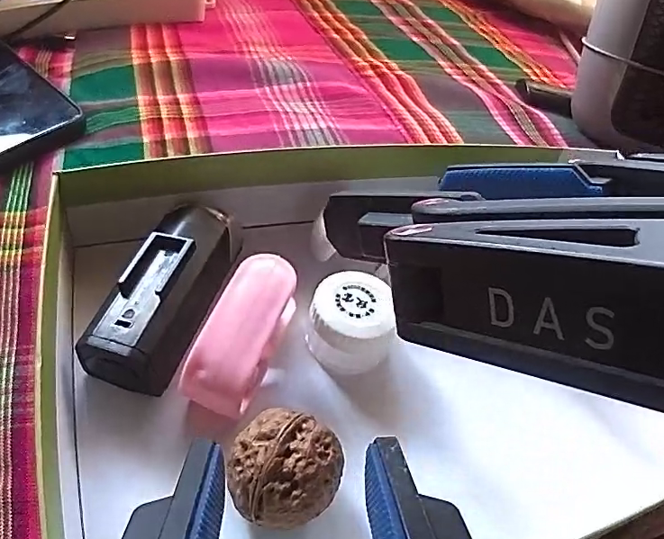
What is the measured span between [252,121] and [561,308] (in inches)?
8.46

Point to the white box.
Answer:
(60, 387)

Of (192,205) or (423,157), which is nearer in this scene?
(192,205)

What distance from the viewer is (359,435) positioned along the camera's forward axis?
0.156m

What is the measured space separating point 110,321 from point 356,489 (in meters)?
0.083

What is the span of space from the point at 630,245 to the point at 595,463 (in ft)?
0.403

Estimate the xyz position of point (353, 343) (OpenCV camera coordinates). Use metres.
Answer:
(0.006, 0.021, 0.160)

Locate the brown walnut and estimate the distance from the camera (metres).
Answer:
(286,481), 0.121 metres

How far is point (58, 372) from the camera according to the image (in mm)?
132

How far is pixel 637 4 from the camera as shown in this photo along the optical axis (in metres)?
0.245

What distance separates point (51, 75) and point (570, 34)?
0.438 meters

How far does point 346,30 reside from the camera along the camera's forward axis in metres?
0.365

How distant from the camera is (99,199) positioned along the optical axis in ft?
0.577

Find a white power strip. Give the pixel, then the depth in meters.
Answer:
(99, 10), 0.313 meters

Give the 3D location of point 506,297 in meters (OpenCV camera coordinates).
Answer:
(0.024, 0.004, 0.073)

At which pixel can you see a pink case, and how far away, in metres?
(241, 333), 0.146 metres

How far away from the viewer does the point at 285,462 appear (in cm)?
12.3

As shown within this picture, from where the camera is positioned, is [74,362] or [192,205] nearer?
[74,362]

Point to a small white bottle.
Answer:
(350,324)

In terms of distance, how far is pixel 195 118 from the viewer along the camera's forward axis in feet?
0.827

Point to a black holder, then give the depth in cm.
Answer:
(159, 301), 15.1 cm

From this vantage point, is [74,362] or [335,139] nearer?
[74,362]

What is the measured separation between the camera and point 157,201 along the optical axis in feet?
0.606
